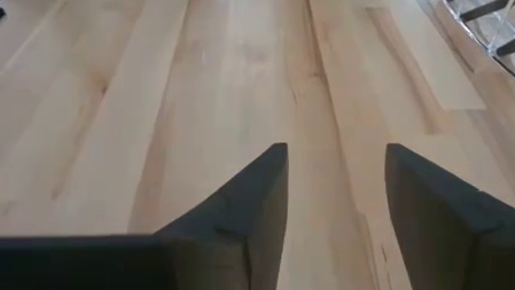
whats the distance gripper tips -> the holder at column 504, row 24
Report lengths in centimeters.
Approx. 34.7cm

